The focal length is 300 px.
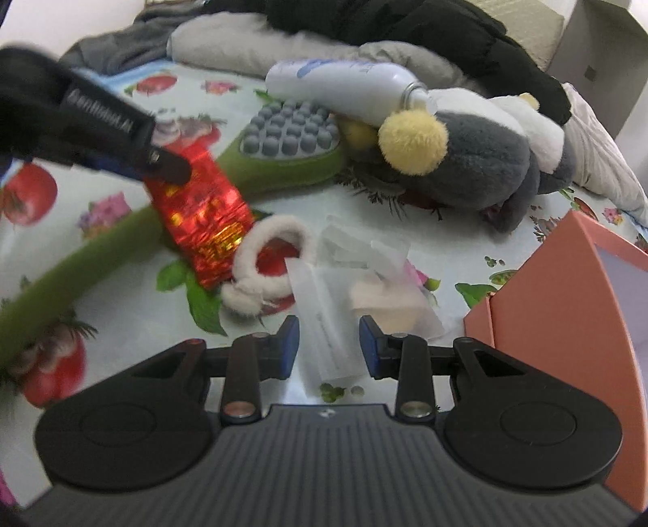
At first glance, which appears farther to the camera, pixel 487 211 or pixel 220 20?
pixel 220 20

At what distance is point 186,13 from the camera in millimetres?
566

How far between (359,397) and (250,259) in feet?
0.36

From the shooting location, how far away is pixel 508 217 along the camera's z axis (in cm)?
27.6

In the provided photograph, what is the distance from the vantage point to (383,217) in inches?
10.56

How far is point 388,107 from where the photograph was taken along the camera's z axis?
219mm

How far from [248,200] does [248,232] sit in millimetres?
60

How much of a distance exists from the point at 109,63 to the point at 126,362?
571 millimetres

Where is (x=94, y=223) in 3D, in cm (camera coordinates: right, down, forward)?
(-20.1, -2.6, 20.1)

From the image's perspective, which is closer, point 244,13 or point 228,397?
point 228,397

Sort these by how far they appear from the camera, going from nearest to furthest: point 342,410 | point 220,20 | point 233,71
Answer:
1. point 342,410
2. point 233,71
3. point 220,20

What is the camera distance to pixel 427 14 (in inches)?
13.74

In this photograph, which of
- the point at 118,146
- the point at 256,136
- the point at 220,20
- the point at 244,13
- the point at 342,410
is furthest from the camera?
the point at 244,13

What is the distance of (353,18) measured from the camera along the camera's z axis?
1.323 feet

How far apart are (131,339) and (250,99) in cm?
33.6

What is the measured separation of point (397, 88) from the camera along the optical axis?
0.691ft

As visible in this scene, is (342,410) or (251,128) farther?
(251,128)

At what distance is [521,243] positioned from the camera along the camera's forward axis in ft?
0.95

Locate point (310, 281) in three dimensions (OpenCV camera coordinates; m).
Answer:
(-0.011, 0.018, 0.193)

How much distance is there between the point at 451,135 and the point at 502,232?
0.15 m

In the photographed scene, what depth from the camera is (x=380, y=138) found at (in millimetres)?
222

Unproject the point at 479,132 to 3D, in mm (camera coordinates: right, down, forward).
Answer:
(121, -97, 205)

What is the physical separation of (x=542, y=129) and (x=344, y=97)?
234 mm
